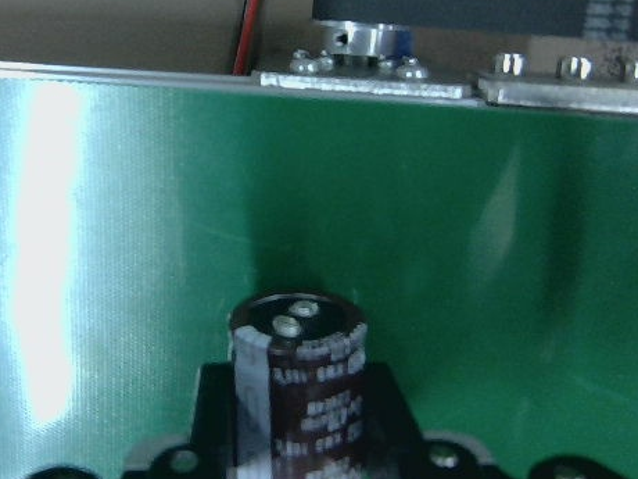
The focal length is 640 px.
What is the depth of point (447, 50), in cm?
20.5
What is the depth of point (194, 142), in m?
0.150
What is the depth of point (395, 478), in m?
0.116
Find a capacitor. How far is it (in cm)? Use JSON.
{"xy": [300, 356], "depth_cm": 13.1}
